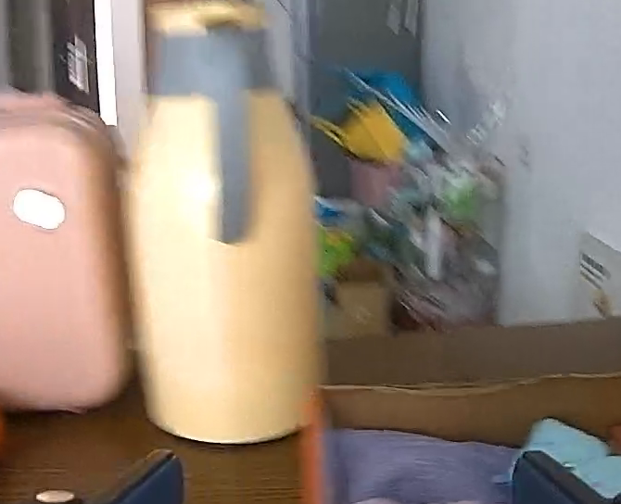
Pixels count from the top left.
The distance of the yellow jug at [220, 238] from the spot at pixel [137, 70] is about 4.7 meters.
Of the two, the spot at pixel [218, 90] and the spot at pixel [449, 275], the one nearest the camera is the spot at pixel [218, 90].
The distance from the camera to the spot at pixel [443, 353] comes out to 0.6 meters.
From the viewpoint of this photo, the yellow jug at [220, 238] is 0.4 meters away.
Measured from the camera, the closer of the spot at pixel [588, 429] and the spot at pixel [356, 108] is the spot at pixel [588, 429].
